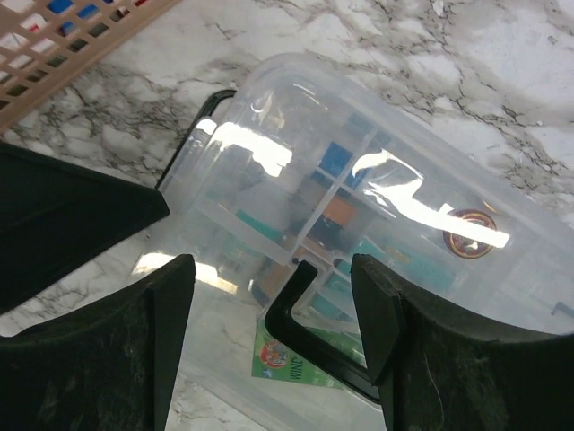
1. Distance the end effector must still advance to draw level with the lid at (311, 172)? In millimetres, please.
Roughly 40 mm.
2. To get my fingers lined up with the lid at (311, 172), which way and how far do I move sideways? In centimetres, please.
1.8 cm right, more or less.
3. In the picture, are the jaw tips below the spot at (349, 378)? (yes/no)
No.
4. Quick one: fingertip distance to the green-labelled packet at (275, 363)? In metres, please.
About 0.067 m.
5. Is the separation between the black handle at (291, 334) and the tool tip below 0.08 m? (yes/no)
yes
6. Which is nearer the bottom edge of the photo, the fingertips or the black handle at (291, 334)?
The black handle at (291, 334) is closer to the bottom edge than the fingertips.
